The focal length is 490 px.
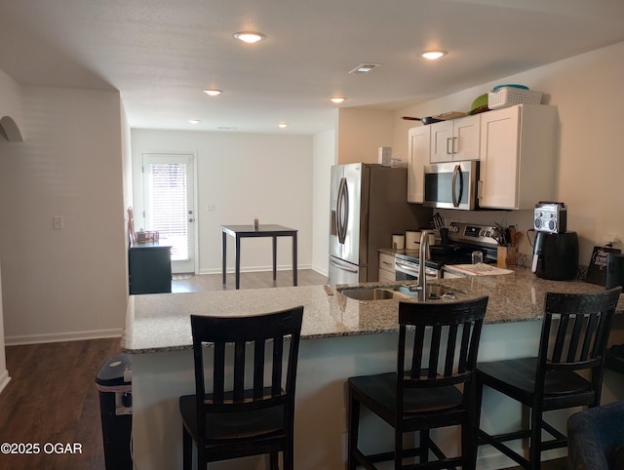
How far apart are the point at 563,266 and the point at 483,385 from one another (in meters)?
1.19

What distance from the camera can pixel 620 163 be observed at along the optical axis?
2996mm

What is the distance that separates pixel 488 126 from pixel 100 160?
3.44 m

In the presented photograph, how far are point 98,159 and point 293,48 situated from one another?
2.45 meters

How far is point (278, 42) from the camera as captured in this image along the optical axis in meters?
2.97

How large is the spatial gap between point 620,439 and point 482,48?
2494 mm

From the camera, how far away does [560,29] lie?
8.93 feet

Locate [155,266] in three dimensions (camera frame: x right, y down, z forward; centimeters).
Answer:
(-167, 34, 521)

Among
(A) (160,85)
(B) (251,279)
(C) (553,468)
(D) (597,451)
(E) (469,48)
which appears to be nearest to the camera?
(D) (597,451)

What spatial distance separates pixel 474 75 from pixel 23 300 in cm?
440

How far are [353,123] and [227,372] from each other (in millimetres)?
3931

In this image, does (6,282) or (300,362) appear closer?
(300,362)

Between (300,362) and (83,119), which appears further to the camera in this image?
(83,119)

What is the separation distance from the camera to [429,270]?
12.8 feet

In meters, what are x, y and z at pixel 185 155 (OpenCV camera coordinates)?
(-2.03, -1.28, 7.85)

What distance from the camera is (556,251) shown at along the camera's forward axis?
10.4ft

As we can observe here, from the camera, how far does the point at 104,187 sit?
4617 millimetres

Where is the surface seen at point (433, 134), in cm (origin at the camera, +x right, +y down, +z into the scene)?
(107, -89, 431)

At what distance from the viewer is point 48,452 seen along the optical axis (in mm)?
2701

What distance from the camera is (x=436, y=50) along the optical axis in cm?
311

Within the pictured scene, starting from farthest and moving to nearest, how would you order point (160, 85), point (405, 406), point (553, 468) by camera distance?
point (160, 85)
point (553, 468)
point (405, 406)

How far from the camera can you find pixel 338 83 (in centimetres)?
412

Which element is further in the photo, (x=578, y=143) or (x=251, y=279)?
(x=251, y=279)
